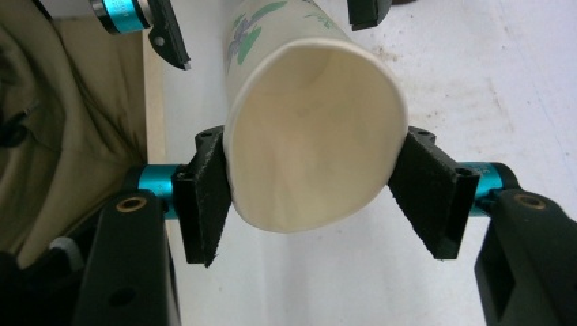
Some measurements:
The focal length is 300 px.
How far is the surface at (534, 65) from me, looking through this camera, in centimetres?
25 cm.
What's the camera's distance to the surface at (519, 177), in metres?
0.22 m.
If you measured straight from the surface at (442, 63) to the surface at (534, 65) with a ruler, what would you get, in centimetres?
8 cm.
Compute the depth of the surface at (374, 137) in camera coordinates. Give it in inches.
4 in.
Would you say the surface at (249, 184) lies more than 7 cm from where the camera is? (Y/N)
Y.
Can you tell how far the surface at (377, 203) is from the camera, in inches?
8 in.
